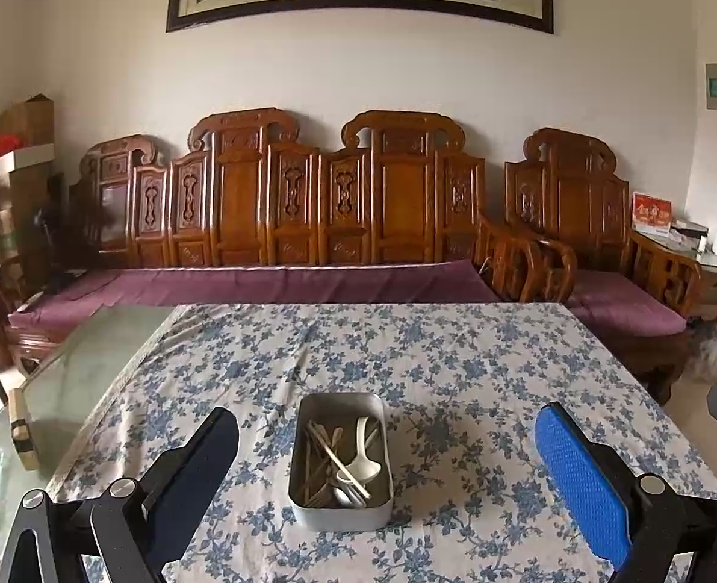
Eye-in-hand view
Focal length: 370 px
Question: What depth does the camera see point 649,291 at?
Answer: around 129.8 cm

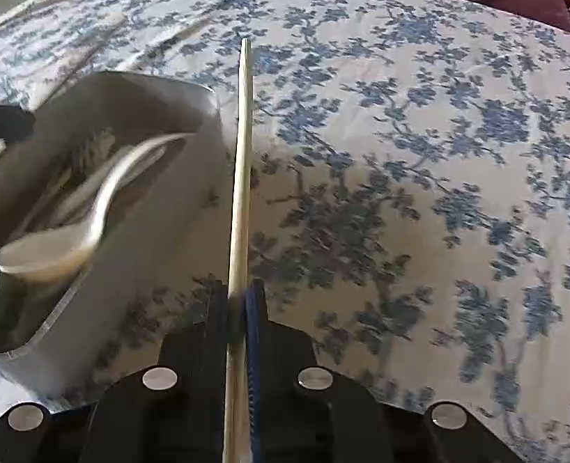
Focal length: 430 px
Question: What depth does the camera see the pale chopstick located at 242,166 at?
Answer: around 15.3 cm

